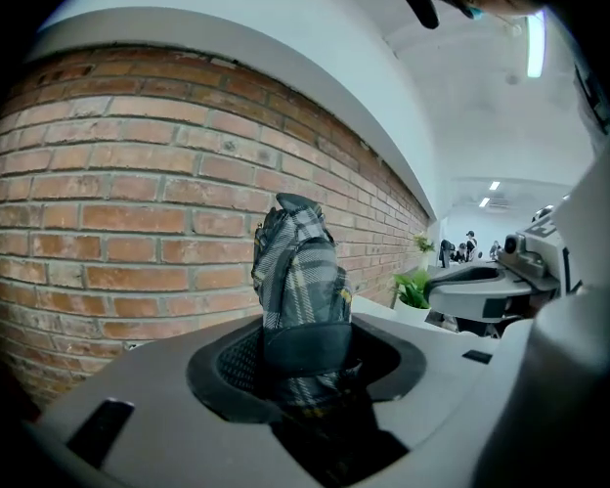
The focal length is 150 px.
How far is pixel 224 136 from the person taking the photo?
10.73 inches

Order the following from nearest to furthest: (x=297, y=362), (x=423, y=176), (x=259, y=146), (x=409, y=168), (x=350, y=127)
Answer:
1. (x=297, y=362)
2. (x=259, y=146)
3. (x=350, y=127)
4. (x=409, y=168)
5. (x=423, y=176)

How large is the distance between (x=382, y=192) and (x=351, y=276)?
516mm

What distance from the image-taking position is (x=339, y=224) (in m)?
0.549

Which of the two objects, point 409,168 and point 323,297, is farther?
point 409,168

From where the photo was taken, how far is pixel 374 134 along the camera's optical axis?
47.9cm

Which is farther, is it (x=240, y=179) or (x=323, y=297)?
(x=240, y=179)

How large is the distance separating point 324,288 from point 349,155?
2.059 ft

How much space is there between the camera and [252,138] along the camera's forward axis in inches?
12.33

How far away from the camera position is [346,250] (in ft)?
1.949

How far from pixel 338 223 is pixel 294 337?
1.645 feet

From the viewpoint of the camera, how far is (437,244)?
1.884m

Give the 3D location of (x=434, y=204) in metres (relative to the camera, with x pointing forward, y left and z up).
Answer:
(1.396, -1.547, 0.469)

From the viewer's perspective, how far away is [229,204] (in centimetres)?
30.9

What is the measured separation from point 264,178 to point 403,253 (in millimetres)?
1258

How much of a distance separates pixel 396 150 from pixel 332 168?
1.180 feet

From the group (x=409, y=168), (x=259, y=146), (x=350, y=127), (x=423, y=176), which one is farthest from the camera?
(x=423, y=176)

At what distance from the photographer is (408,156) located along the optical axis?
24.26 inches

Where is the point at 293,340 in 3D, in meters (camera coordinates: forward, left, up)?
(0.080, 0.007, -0.059)

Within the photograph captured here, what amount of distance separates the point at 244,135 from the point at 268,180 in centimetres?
12.9

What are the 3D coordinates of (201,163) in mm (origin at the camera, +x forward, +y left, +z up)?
(258, 223, 173)

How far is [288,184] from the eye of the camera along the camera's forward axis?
396mm

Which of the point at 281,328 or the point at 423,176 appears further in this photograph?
the point at 423,176
